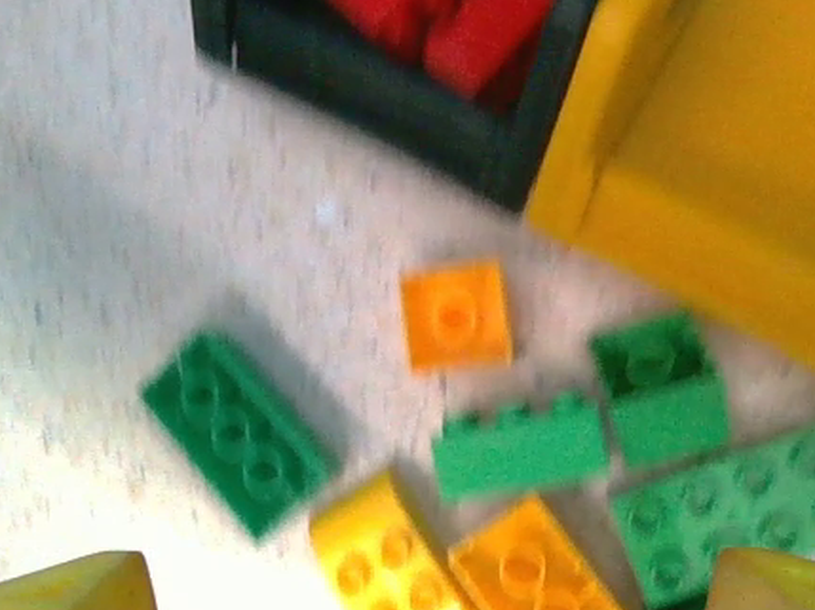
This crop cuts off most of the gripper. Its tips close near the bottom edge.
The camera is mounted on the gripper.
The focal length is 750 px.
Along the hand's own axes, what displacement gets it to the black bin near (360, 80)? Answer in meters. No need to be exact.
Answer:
The TCP reaches the black bin near (360, 80) after a tool-frame translation of 0.02 meters to the left, 0.04 meters up and 0.16 meters forward.
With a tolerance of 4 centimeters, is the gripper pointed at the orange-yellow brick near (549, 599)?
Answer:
No
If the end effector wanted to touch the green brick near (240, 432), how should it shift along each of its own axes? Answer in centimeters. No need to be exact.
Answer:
In the end effector's own frame, reaching the green brick near (240, 432) takes a move of 6 centimeters to the left, 7 centimeters down and 13 centimeters forward.
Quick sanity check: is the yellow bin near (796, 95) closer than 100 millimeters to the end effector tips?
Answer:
No
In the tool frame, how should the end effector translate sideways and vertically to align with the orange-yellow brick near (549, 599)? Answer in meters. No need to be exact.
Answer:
Move 0.04 meters to the right and 0.09 meters down.
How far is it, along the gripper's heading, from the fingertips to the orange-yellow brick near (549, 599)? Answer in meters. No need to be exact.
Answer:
It's 0.09 meters.
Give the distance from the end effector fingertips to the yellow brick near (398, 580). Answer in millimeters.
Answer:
The yellow brick near (398, 580) is 138 millimeters away.
